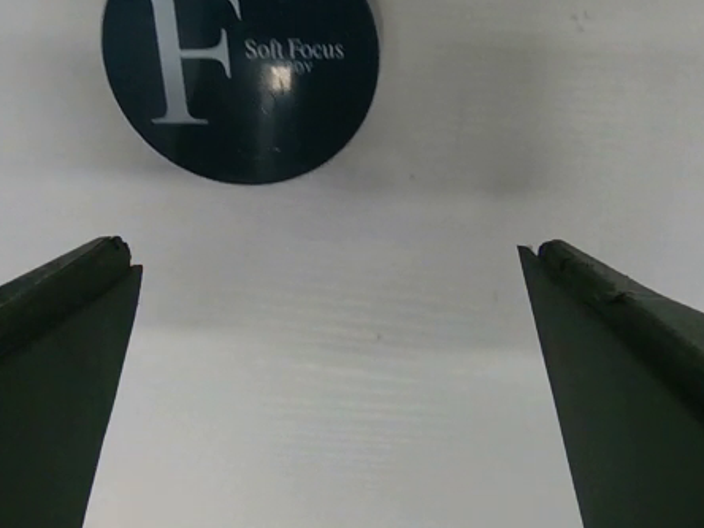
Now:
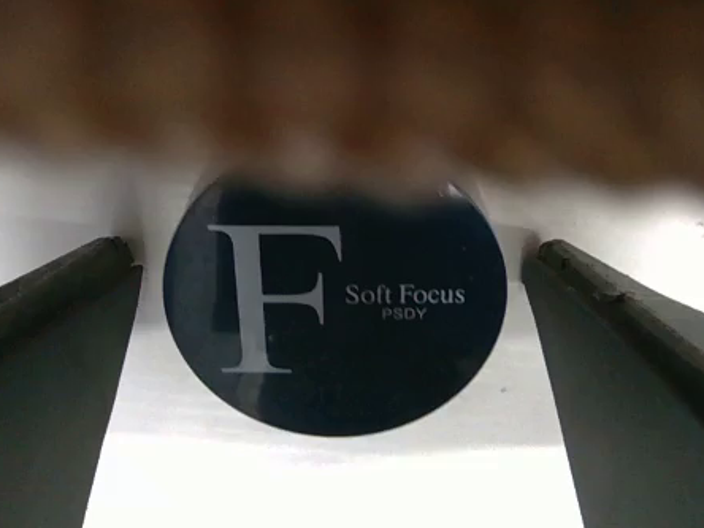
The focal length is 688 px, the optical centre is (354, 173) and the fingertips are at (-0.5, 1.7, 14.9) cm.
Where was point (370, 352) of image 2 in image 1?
[270, 104]
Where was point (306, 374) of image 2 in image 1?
[220, 125]
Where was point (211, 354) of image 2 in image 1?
[144, 107]
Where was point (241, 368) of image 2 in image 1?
[167, 119]
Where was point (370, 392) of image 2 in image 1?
[273, 142]
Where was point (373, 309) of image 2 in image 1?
[268, 63]
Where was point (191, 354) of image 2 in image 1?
[131, 113]
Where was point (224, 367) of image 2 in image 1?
[153, 117]
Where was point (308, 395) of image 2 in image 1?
[222, 144]
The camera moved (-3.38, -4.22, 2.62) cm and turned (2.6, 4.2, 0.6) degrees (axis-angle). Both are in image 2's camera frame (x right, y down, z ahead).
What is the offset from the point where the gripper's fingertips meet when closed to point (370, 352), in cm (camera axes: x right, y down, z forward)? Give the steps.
Same point in image 1: (270, 104)
Lens distortion: small
Corrected for the turn = (270, 104) rotated by (-2.6, -4.2, -0.6) degrees = (218, 136)
Parallax in y = 136 - 352 = -216 px
Pixels from centre = 136 - 173 = -37 px
Depth = (focal length × move down - pixels from centre × move ahead) / parallax = (688 × (-4.22) - (-37) × 2.62) / (-216) = (-2903.36 - (-96.94)) / (-216) = -2806.42 / (-216) = 13.0 cm
Right of the camera = (x - centre x) × depth / focal length = (370 - 354) × 13.0 / 688 = 0.3 cm
Down from the camera = (y - centre y) × depth / focal length = (352 - 173) × 13.0 / 688 = 3.4 cm
From the fingertips = (right, down, depth) - fingertips = (0.3, 3.4, 13.0) - (-0.5, 1.7, 14.9) = (0.8, 1.7, -1.9) cm
Between the fingers? maybe
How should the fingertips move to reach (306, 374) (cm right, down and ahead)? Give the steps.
Same point in image 1: (220, 125)
Lens distortion: small
Corrected for the turn = (220, 125) rotated by (-2.6, -4.2, -0.6) degrees = (167, 157)
Parallax in y = 157 - 374 = -217 px
Pixels from centre = 157 - 173 = -16 px
Depth = (focal length × move down - pixels from centre × move ahead) / parallax = (688 × (-4.22) - (-16) × 2.62) / (-217) = (-2903.36 - (-41.92)) / (-217) = -2861.44 / (-217) = 13.2 cm
Right of the camera = (x - centre x) × depth / focal length = (306 - 354) × 13.2 / 688 = -0.9 cm
Down from the camera = (y - centre y) × depth / focal length = (374 - 173) × 13.2 / 688 = 3.9 cm
From the fingertips = (right, down, depth) - fingertips = (-0.9, 3.9, 13.2) - (-0.5, 1.7, 14.9) = (-0.4, 2.2, -1.7) cm
Between the fingers? maybe
